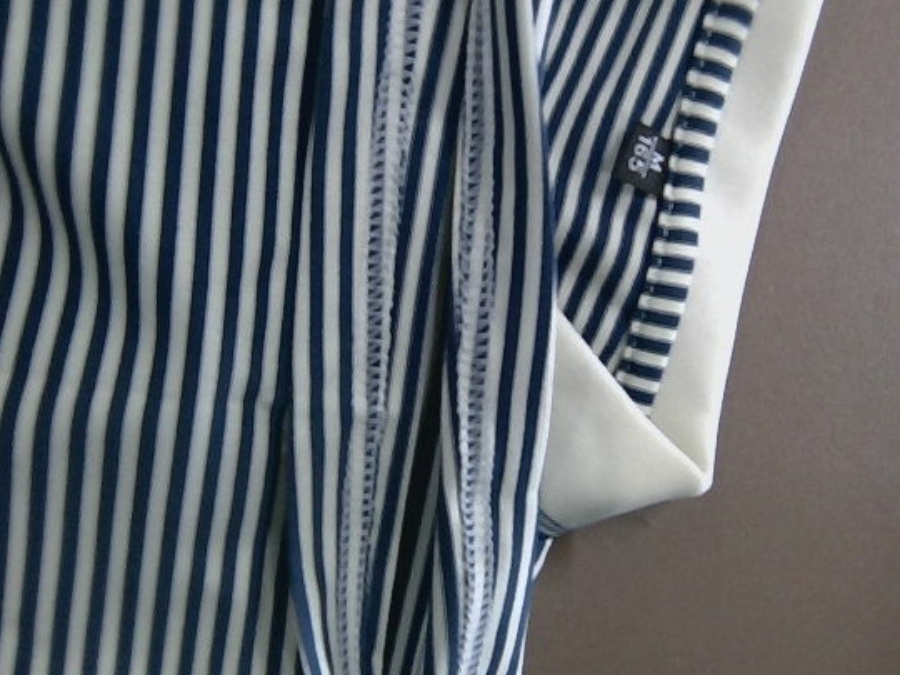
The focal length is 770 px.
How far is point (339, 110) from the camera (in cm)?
15.8
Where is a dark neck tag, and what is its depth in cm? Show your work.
Pixel: (644, 152)
Edges: (634, 185), (657, 132)
Apparent size = √((657 − 634)² + (185 − 132)²) = 58 px
True size ≈ 1.4 cm
Depth = focal length × true size / apparent size = 770 × 1.4 / 58 = 18.6 cm
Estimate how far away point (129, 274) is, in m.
0.152
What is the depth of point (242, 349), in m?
0.161
